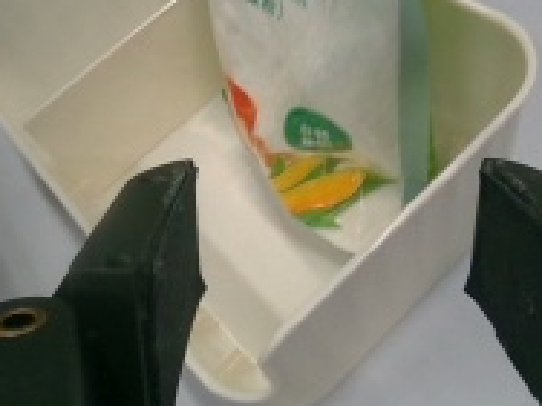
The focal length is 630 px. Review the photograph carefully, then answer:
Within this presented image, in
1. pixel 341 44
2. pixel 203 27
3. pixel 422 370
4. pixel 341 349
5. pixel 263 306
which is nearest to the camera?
pixel 341 44

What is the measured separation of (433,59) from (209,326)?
13.8 cm

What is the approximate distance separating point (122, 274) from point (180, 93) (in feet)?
0.833

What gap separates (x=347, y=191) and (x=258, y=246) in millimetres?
64

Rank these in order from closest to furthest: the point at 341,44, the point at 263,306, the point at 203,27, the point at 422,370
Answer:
1. the point at 341,44
2. the point at 422,370
3. the point at 263,306
4. the point at 203,27

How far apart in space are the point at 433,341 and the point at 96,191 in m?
0.178

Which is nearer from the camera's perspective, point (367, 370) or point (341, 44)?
point (341, 44)

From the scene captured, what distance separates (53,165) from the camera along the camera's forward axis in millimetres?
290

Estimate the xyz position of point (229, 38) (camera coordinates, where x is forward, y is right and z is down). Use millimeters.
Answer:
(234, -15, -62)

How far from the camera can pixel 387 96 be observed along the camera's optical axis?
183 mm

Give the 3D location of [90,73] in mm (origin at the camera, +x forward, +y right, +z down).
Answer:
(280, -79, -58)

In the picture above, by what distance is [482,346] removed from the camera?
22.9 centimetres

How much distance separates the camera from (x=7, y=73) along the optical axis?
31.7 cm

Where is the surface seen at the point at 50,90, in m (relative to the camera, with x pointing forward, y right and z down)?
(0.334, -0.116, -0.059)

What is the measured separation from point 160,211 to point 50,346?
0.081 ft

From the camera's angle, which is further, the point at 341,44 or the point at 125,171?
the point at 125,171

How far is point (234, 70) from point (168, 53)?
0.227 feet

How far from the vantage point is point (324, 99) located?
7.72 inches

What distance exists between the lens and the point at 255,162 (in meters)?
0.312

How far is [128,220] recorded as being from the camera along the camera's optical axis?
0.273 ft

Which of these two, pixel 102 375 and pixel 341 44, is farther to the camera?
pixel 341 44

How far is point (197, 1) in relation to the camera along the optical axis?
29.1 centimetres

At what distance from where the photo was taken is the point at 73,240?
32.4 cm
